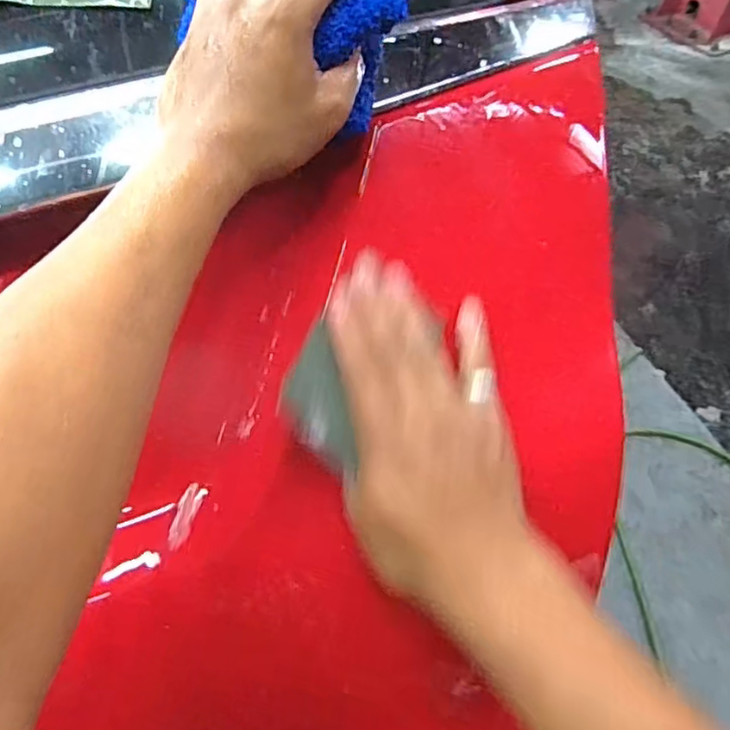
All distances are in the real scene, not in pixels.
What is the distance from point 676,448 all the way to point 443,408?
1.551m

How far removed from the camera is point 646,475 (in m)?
1.665

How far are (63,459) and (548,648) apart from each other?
24.5 centimetres

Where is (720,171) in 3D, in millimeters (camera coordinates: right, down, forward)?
(1213, -706, 2404)

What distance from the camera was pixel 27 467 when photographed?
0.612 ft

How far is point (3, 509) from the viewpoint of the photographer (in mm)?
177

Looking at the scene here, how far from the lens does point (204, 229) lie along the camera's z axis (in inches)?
10.95

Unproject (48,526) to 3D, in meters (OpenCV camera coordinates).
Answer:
(-0.104, 0.052, 0.194)

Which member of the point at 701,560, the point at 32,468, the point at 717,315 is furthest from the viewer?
the point at 717,315

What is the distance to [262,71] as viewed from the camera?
283mm

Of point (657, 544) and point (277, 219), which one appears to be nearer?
point (277, 219)

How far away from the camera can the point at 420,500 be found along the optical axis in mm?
342

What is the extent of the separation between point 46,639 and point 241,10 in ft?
0.928

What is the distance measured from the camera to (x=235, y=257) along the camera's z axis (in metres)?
0.391

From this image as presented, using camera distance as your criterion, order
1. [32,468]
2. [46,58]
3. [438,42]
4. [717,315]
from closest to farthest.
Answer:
[32,468]
[46,58]
[438,42]
[717,315]

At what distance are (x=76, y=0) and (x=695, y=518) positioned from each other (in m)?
1.605

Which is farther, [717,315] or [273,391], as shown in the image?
[717,315]

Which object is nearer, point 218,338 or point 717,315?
point 218,338

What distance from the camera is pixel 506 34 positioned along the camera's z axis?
0.426m

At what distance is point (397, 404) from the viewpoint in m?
0.350

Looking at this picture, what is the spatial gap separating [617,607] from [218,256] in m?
1.420

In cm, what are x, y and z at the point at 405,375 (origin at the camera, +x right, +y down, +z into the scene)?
(1.9, 0.3, 35.8)

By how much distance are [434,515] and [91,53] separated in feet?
1.089
